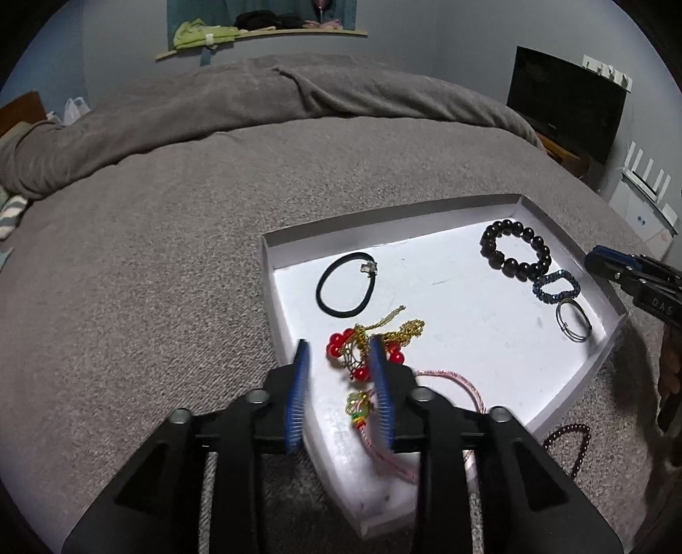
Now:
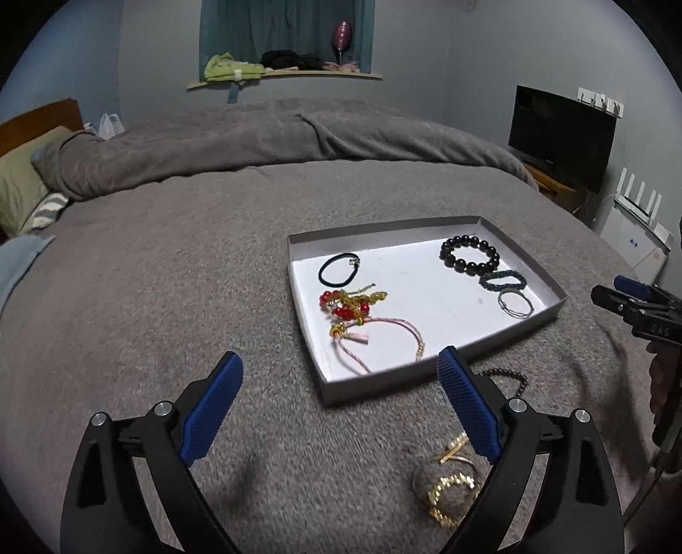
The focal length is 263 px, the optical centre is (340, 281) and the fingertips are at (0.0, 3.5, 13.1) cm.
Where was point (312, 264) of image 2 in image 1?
[304, 276]
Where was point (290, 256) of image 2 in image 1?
[269, 265]
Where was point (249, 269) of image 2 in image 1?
[212, 287]
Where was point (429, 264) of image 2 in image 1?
[470, 265]
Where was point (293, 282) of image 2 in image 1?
[278, 311]
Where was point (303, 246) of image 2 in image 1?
[289, 247]
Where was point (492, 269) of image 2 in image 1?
[545, 271]
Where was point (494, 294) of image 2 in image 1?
[551, 309]
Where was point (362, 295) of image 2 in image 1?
[390, 332]
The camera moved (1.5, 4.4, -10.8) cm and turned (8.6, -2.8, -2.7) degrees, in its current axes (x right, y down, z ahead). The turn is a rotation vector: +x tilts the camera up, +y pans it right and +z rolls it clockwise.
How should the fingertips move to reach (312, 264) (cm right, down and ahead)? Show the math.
Match in image 1: (304, 276)
Lens distortion: small
Without the rotation = (304, 276) rotated by (-8.6, 2.8, 2.7) degrees = (316, 314)
Disparity in y = 314 - 264 = 50 px
Pixels from centre = 314 - 281 = 33 px
Depth = (focal length × move down - pixels from centre × move ahead) / disparity = (263 × 4.4 - 33 × (-10.8)) / 50 = (1157.2 - (-356.4)) / 50 = 1513.6 / 50 = 30.3 cm
Right of the camera = (x - centre x) × depth / focal length = (312 - 340) × 30.3 / 263 = -3.2 cm
Down from the camera = (y - centre y) × depth / focal length = (264 - 281) × 30.3 / 263 = -2.0 cm
From the fingertips = (right, down, depth) - fingertips = (-3.2, -2.0, 30.3) - (0.0, 3.5, 13.1) = (-3.2, -5.5, 17.2) cm
Between the fingers? no
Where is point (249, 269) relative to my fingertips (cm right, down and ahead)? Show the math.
Match in image 1: (212, 287)
Lens distortion: small
Without the rotation = (212, 287) rotated by (-8.6, 2.8, 2.7) degrees = (225, 321)
Disparity in y = 321 - 269 = 52 px
Pixels from centre = 321 - 281 = 40 px
Depth = (focal length × move down - pixels from centre × move ahead) / disparity = (263 × 4.4 - 40 × (-10.8)) / 52 = (1157.2 - (-432)) / 52 = 1589.2 / 52 = 30.6 cm
Right of the camera ≈ -11.1 cm
Down from the camera ≈ -1.4 cm
From the fingertips = (right, down, depth) - fingertips = (-11.1, -1.4, 30.6) - (0.0, 3.5, 13.1) = (-11.1, -4.9, 17.5) cm
Between the fingers? no
